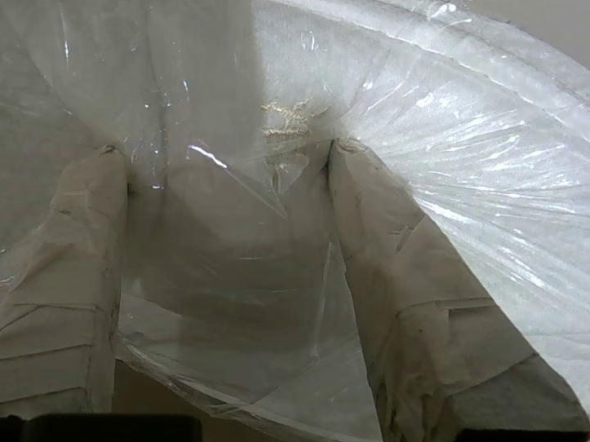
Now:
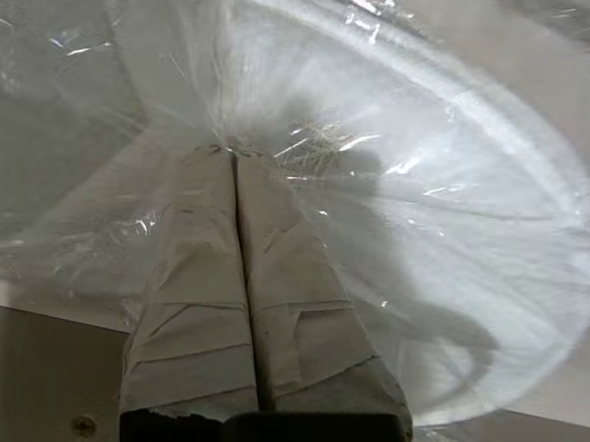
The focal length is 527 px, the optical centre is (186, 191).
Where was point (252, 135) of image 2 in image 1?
[311, 136]
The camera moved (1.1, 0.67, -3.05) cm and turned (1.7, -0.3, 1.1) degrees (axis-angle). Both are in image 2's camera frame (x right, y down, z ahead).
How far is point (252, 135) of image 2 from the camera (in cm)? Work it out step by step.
In image 1: (311, 136)
Lens distortion: small
With the camera's turn undone = (311, 136) rotated by (-1.7, 0.3, -1.1) degrees = (313, 149)
Shift in x = 313 - 252 = 61 px
Pixels from centre = 313 - 186 = 127 px
Depth = (focal length * move right - pixels from centre * move ahead) / shift = (527 * 1.1 - 127 * (-3.05)) / 61 = (579.7 - (-387.35)) / 61 = 967.05 / 61 = 15.9 cm
